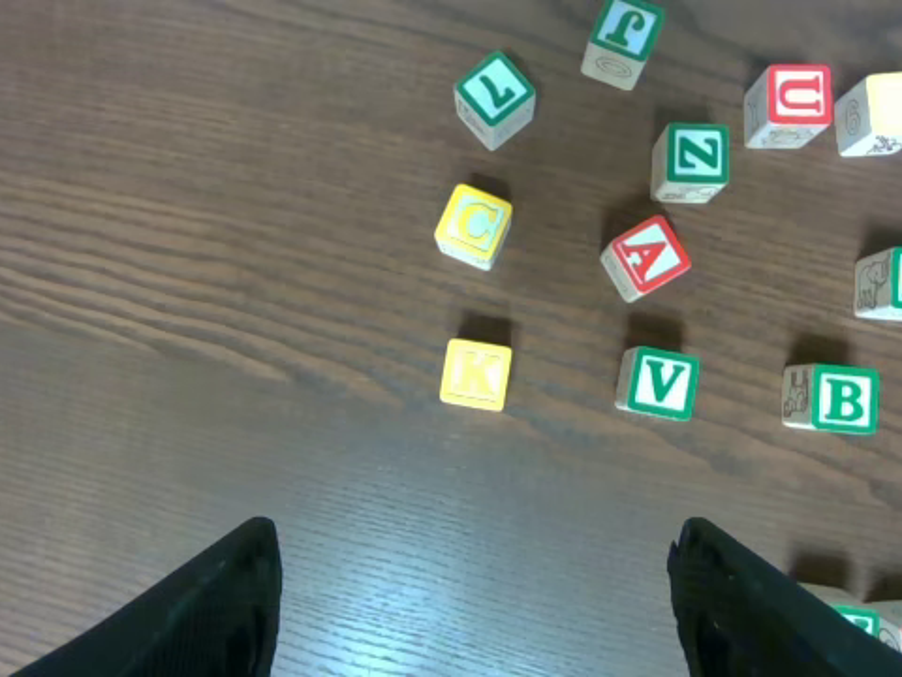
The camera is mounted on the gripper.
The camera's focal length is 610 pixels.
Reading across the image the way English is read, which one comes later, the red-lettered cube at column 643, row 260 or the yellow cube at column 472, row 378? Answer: the red-lettered cube
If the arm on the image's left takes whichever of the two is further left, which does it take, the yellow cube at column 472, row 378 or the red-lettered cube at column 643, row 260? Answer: the yellow cube
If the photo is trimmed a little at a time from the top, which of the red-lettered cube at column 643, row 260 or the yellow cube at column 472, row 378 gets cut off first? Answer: the red-lettered cube
